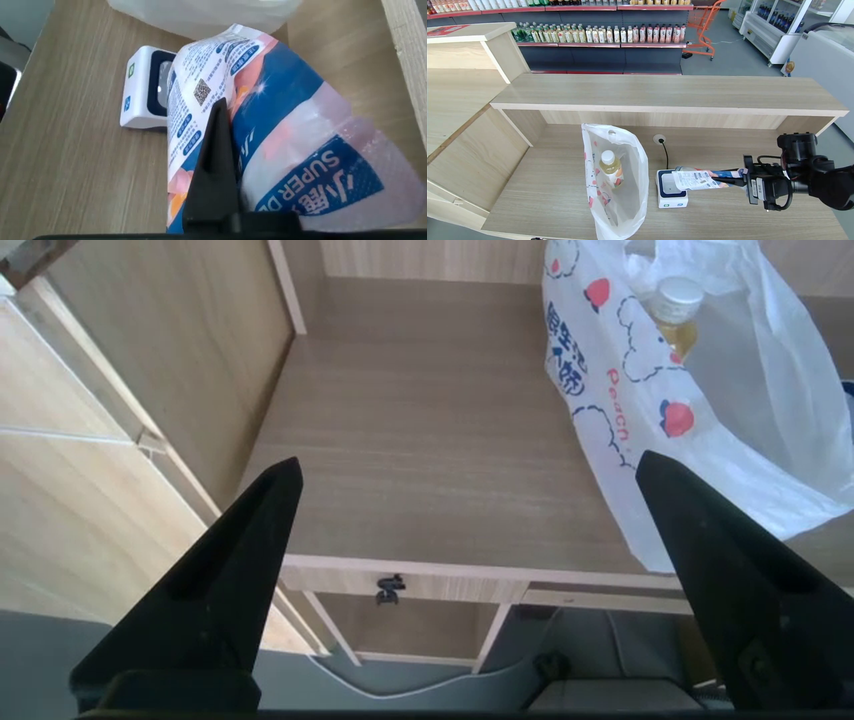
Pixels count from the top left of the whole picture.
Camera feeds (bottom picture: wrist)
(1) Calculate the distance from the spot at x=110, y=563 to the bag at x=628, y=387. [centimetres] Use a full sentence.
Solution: The actual distance between the spot at x=110, y=563 and the bag at x=628, y=387 is close to 65.9 centimetres.
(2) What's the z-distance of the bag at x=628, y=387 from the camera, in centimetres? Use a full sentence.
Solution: The distance between the lens and the bag at x=628, y=387 is 35.0 centimetres.
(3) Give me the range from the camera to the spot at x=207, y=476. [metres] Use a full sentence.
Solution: The z-distance from the camera to the spot at x=207, y=476 is 0.440 metres.
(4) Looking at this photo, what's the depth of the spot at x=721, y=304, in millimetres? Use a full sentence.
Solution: From where the picture was taken, the spot at x=721, y=304 is about 424 millimetres away.
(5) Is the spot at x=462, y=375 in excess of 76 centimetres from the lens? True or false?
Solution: False
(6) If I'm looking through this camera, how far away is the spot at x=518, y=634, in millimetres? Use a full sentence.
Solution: From the viewpoint of this photo, the spot at x=518, y=634 is 1037 millimetres away.
